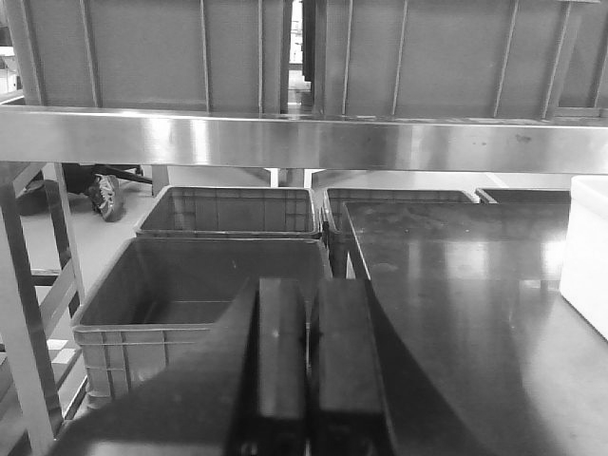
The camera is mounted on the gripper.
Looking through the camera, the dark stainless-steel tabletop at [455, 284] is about 415 mm away.
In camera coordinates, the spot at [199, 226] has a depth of 1353 mm.
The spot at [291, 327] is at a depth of 102 mm.
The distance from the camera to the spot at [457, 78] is 600 mm.
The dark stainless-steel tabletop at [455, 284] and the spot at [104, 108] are 448 mm apart.
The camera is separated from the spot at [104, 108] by 575 mm.
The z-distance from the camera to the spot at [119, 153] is 551 mm.
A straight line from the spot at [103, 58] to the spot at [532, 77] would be 534 mm long.
